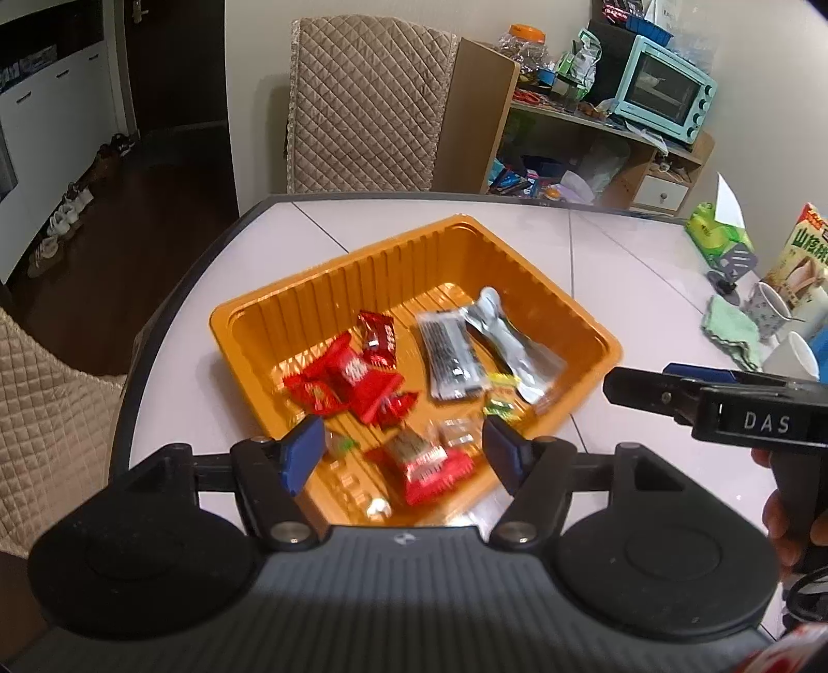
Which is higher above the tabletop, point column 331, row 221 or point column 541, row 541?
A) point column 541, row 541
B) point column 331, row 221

A

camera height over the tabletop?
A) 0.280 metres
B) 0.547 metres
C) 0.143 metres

A

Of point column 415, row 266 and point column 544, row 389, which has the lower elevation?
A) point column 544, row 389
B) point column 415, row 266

A

